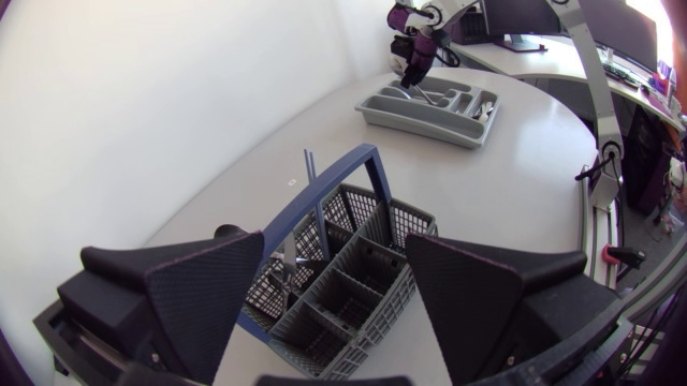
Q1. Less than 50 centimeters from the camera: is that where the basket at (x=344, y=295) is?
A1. yes

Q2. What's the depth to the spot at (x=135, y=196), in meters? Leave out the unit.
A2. 0.517

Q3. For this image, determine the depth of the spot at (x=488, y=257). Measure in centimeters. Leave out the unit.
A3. 5.6

